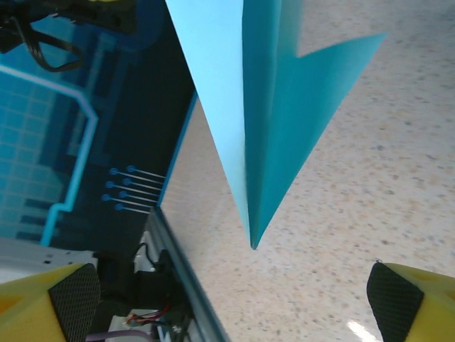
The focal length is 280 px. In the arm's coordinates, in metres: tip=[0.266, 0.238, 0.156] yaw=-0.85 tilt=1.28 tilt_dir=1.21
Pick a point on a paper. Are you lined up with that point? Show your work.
Paper: pixel (271, 101)
Where the gripper would land, going straight down: (449, 304)
Offset right in the picture ≈ 0.029 m (measured in the arm's xy plane; from this camera angle, the point appears left of the landing spot)
Offset up in the picture ≈ 0.054 m
Picture right, in the arm's axes = (cos(yaw), sin(yaw)) = (cos(-0.85), sin(-0.85)) = (0.660, -0.751)
Picture up, in the arm's axes = (-sin(yaw), cos(yaw)) = (0.751, 0.660)
Move = offset right × picture right + offset up × picture up = 0.029 × (0.660, -0.751) + 0.054 × (0.751, 0.660) = (0.060, 0.014) m
Target = tip + move = (0.266, 0.238) + (0.060, 0.014) = (0.326, 0.252) m
Distance to move = √(0.060² + 0.014²) = 0.062 m
Lined up (within 0.02 m)? 0.062 ≥ 0.02, so no
